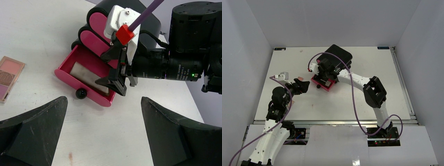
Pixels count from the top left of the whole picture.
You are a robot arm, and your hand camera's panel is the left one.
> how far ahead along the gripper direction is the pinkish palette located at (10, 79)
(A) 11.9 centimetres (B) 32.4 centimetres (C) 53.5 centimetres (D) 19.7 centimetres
A
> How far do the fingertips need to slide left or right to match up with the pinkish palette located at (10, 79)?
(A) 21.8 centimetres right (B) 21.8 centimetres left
B
